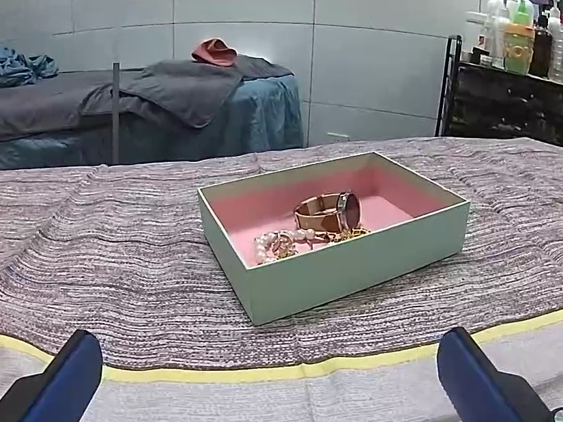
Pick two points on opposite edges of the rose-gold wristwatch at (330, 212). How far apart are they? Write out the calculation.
Physical span ≈ 6.6 cm
Opposite edges: (295, 212), (360, 212)
Span in the image = 360 − 295 = 65 px
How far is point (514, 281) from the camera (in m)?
0.300
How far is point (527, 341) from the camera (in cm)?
23.5
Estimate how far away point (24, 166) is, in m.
1.154
